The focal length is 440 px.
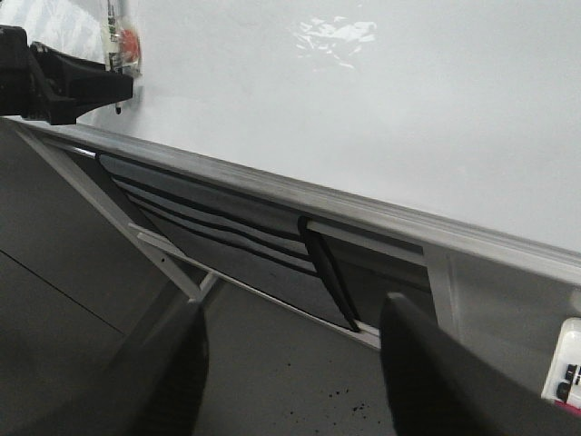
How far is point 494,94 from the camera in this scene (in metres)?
0.24

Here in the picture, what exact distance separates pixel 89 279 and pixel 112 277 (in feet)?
0.19

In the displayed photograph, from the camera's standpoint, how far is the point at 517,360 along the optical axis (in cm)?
45.7

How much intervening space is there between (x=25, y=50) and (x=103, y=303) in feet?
2.75

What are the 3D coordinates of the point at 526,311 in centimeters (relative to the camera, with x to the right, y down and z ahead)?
(19.3, 8.5, 37.3)

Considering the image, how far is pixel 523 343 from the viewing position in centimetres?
42.3

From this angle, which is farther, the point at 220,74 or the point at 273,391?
the point at 273,391

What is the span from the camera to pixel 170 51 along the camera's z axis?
1.279 feet

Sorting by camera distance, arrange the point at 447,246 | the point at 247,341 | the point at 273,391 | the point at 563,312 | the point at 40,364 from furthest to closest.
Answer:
the point at 247,341 → the point at 273,391 → the point at 40,364 → the point at 563,312 → the point at 447,246

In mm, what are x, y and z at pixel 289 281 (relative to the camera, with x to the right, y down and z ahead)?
(-7, 102, 619)

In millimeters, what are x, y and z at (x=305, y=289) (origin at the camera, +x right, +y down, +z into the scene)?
(15, 111, 608)

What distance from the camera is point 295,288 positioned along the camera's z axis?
63.3 centimetres

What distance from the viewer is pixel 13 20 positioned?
55.2 cm

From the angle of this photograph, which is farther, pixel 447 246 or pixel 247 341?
pixel 247 341

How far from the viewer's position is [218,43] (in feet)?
1.16

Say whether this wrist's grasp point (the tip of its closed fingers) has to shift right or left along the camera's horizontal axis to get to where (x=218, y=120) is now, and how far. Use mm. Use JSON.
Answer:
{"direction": "left", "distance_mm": 65}

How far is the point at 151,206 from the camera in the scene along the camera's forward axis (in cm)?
69.4

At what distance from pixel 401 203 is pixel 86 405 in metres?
0.25

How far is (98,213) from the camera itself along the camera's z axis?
3.210 ft

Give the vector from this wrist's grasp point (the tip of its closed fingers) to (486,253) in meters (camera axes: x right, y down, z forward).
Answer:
(0.114, -0.005, 0.150)

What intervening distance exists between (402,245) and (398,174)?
0.12 meters

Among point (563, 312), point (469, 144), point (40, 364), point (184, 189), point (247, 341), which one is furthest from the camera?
point (247, 341)

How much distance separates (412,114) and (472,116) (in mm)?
35

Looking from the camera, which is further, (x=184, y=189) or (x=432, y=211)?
(x=184, y=189)

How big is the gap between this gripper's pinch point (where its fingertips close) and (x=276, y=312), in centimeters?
112.2

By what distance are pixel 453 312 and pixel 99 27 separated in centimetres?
44.5

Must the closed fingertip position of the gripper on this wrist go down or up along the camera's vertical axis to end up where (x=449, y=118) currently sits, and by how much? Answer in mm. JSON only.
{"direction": "up", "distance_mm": 84}
